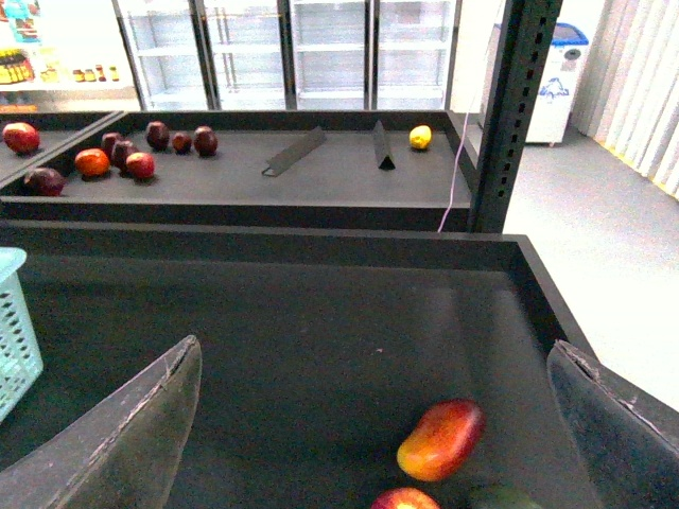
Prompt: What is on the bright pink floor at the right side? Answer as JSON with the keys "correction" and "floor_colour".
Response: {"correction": "the floor at the right is not pink", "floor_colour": "pale grey or white"}

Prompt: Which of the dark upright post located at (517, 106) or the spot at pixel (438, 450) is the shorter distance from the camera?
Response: spot at pixel (438, 450)

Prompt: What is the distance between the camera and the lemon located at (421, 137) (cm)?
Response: 130.7

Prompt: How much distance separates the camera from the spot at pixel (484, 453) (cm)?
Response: 49.1

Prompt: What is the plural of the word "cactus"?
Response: Cacti or cactuses

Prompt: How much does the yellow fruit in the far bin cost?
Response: The photo doesn't show a price for it, so I can't tell.

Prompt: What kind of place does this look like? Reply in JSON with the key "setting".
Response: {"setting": "a shop with produce display bins"}

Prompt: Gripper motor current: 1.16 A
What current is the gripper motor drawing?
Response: 1.16 A

